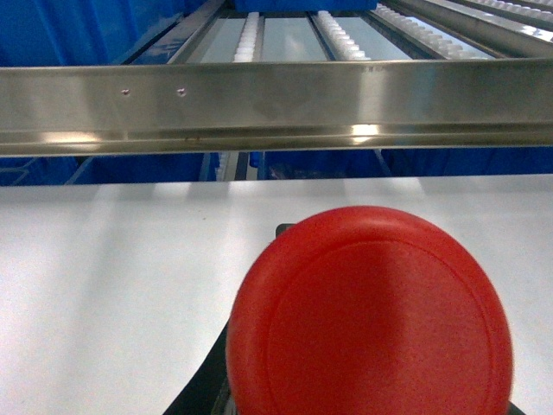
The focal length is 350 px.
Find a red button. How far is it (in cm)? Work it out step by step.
Pixel: (371, 321)
Edge pixels: (232, 310), (503, 310)
Apparent span = 503 - 232 = 271 px
Actual span: about 4.8 cm
Distance from the camera = focal length * actual span / apparent span = 350 * 4.8 / 271 = 6.2 cm
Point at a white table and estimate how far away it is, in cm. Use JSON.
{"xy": [113, 286], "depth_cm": 37.7}
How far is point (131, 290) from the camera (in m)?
0.374
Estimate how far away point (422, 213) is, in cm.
45.6
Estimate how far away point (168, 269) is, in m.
0.392
